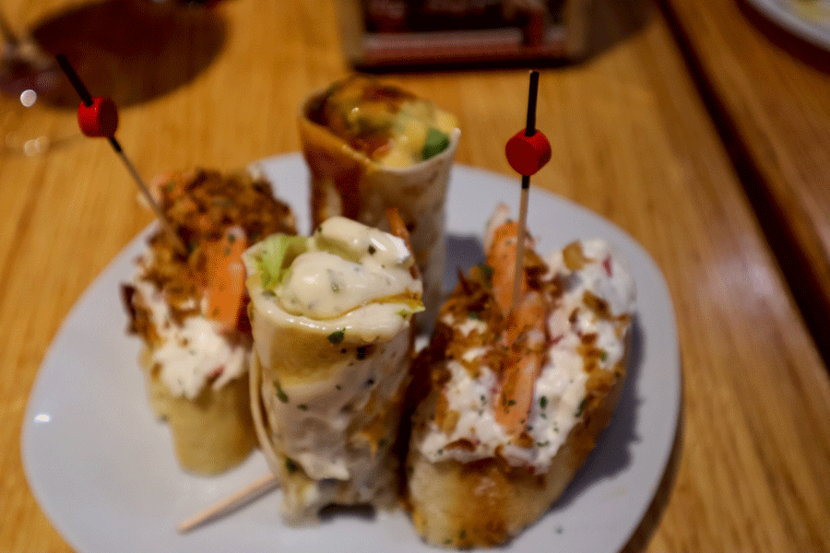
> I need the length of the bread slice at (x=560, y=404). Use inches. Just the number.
3.9
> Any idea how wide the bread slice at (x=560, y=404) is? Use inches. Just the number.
2.2
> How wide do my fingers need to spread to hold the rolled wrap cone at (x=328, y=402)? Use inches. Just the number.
1.6
